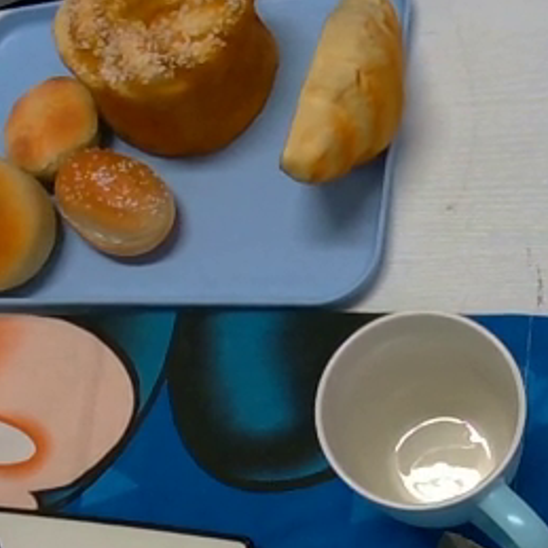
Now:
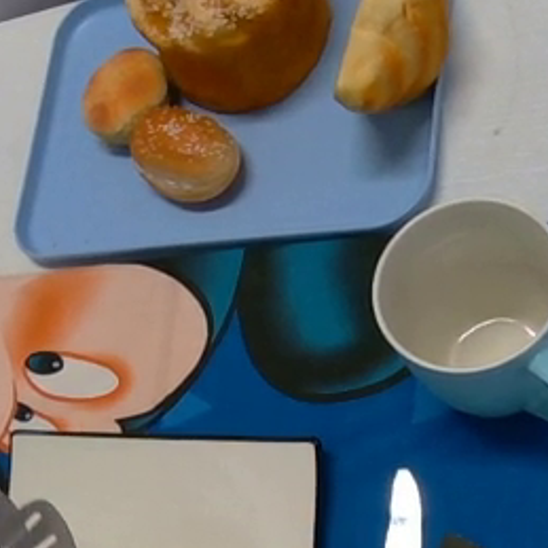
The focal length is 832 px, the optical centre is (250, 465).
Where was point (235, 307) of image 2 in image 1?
[165, 377]
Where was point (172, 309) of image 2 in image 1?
[96, 373]
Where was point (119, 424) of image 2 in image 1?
[35, 497]
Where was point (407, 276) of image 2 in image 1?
[353, 392]
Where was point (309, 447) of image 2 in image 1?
[240, 547]
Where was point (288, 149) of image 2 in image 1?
[227, 204]
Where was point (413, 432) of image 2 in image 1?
[352, 532]
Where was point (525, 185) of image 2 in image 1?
[478, 269]
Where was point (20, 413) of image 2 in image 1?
out of view
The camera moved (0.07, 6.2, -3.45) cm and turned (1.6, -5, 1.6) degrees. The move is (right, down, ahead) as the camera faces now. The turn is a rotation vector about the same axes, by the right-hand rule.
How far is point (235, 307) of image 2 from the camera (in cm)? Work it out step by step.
Same point in image 1: (165, 377)
Lens distortion: small
With the camera's turn undone = (165, 377) rotated by (-1.6, 5, -1.6) degrees = (236, 402)
Shift in y = 402 - 307 = 95 px
Pixels from centre = 402 - 465 = -63 px
Depth = (focal length × move down - pixels from centre × move ahead) / shift = (832 × 6.2 - (-63) × (-3.45)) / 95 = (5158.4 - 217.35) / 95 = 4941.05 / 95 = 52.0 cm
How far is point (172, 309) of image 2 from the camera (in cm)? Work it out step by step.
Same point in image 1: (96, 373)
Lens distortion: small
With the camera's turn undone = (96, 373) rotated by (-1.6, 5, -1.6) degrees = (168, 401)
Shift in y = 401 - 309 = 92 px
Pixels from centre = 401 - 465 = -64 px
Depth = (focal length × move down - pixels from centre × move ahead) / shift = (832 × 6.2 - (-64) × (-3.45)) / 92 = (5158.4 - 220.8) / 92 = 4937.6 / 92 = 53.7 cm
